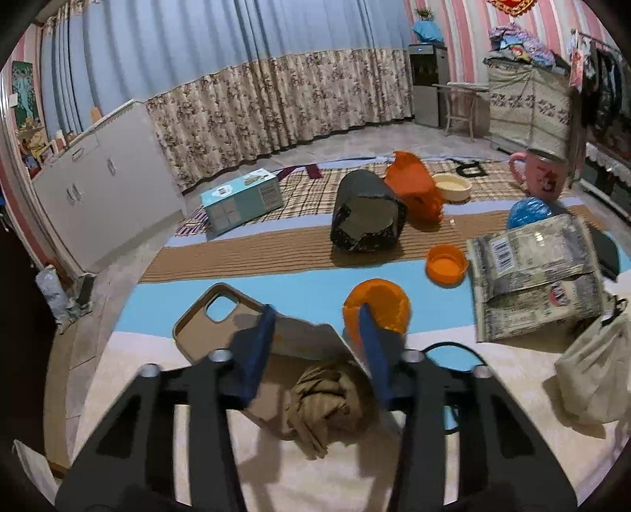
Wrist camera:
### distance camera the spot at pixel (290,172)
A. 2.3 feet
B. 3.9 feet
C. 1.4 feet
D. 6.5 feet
C

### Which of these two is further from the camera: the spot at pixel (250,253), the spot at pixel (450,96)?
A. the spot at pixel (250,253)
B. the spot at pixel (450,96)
B

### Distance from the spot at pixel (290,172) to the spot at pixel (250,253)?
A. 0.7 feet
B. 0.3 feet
A

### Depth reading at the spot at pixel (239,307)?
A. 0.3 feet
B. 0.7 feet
B

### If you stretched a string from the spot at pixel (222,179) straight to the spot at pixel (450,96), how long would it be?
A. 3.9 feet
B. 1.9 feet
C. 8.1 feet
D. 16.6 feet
C

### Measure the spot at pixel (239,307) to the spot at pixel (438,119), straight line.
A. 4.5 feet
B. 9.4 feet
B

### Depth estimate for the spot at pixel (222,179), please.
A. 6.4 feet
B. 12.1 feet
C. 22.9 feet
A

